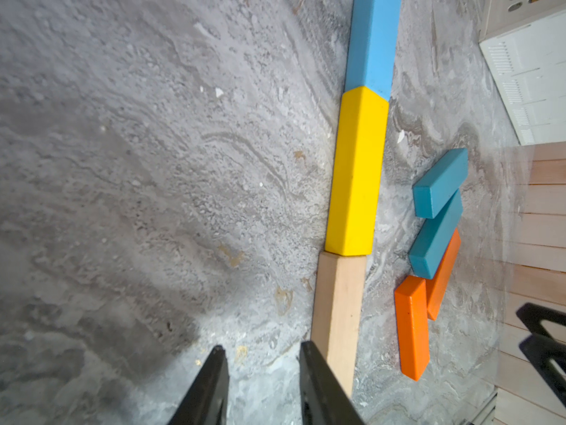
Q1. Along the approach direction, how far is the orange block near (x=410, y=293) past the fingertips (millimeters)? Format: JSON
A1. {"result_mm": 87}

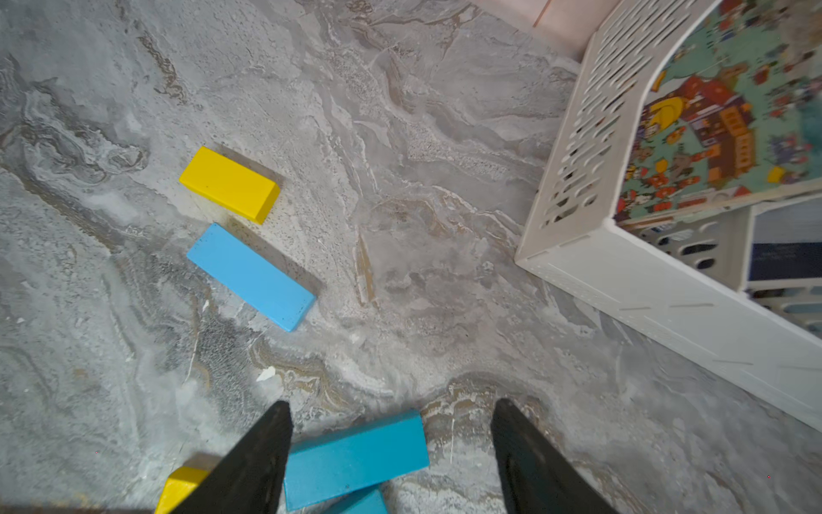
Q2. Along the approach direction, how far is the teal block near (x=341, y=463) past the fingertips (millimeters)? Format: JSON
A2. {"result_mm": 44}

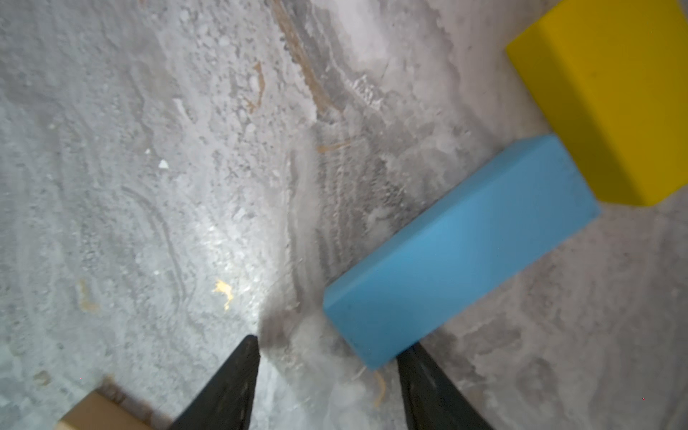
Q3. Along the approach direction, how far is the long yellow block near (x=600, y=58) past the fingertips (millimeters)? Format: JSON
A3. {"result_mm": 15}

